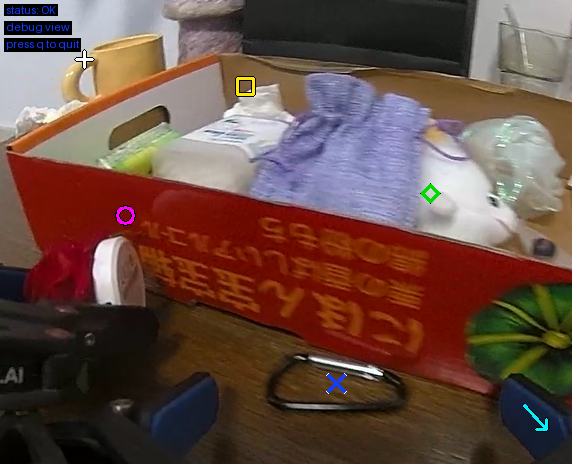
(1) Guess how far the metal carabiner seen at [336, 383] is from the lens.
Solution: 17.5 cm
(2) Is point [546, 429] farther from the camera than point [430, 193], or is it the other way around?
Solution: point [430, 193]
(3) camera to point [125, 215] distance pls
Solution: 20.0 cm
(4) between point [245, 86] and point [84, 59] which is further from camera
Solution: point [84, 59]
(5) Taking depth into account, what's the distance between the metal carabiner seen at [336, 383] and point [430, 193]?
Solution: 9.9 cm
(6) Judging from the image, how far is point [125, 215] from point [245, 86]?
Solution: 23.8 cm
